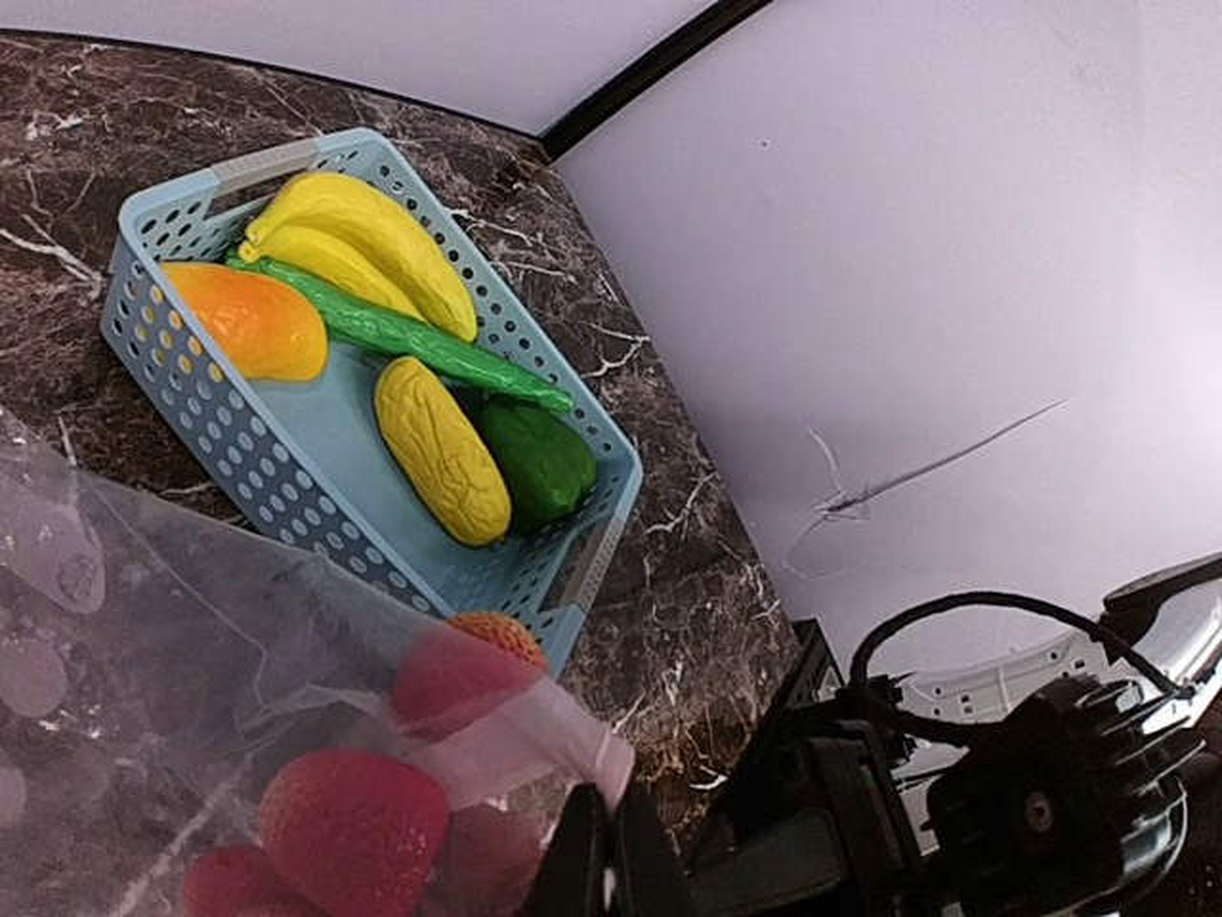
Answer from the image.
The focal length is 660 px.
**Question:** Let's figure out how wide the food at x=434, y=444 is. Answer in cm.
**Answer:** That'd be about 4.6 cm.

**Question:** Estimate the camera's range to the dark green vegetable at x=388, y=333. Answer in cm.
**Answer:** Looks like 36.7 cm.

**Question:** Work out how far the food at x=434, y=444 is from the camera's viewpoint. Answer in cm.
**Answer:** I'd say 36.8 cm.

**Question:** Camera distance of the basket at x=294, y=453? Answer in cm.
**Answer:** 24.3 cm.

